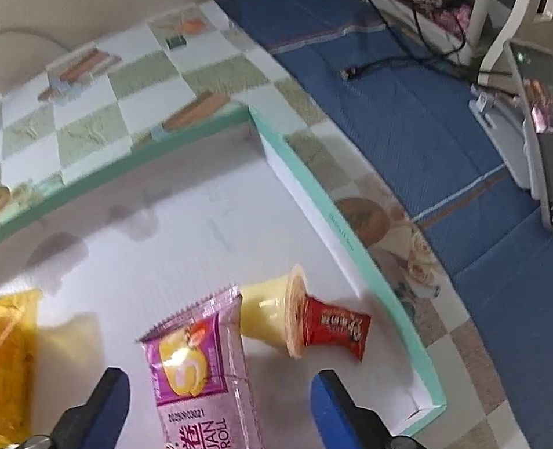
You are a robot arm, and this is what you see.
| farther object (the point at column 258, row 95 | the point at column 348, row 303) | The point at column 258, row 95. |
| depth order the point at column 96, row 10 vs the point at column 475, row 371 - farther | The point at column 96, row 10. |
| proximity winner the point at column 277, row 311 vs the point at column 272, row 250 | The point at column 277, row 311. |
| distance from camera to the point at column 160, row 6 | 38.7 cm. |
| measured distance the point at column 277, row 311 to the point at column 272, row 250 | 6.2 cm. |
